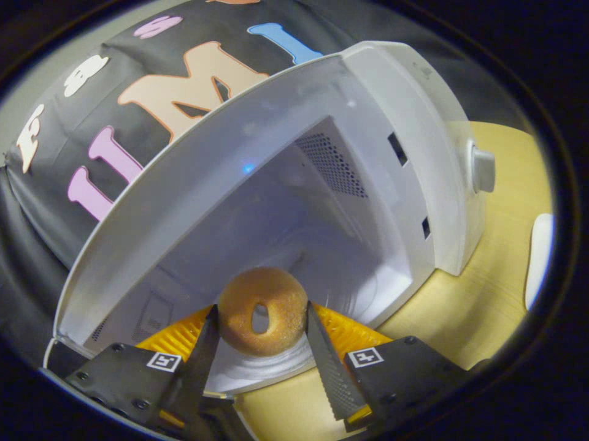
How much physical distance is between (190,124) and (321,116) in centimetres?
47.6

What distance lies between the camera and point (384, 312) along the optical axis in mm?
165

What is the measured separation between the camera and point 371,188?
0.120 metres

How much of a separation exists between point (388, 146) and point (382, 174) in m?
0.020

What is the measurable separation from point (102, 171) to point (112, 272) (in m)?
0.546

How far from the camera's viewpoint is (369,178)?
112 millimetres

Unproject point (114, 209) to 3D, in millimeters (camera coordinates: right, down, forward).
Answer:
(-70, -6, 53)

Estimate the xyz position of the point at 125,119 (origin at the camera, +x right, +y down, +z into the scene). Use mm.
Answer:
(-437, -330, 307)

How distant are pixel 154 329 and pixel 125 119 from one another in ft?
1.888

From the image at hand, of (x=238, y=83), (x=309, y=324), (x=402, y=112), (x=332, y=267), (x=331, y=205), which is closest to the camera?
(x=402, y=112)

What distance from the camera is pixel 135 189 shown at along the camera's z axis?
2.18 inches

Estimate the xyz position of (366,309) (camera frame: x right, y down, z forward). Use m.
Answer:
(0.079, 0.102, 0.173)

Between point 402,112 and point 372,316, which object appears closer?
point 402,112

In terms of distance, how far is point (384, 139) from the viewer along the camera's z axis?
0.320ft

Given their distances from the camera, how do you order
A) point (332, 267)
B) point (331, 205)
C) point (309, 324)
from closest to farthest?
1. point (309, 324)
2. point (331, 205)
3. point (332, 267)

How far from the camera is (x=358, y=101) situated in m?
0.083

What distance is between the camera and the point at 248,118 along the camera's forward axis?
0.067 metres

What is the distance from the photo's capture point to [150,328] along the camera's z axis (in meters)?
0.160

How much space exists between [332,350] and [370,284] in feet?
0.459

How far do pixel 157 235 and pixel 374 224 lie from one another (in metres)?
0.154

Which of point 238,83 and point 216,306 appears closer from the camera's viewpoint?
point 216,306

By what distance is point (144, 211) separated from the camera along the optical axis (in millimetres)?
60
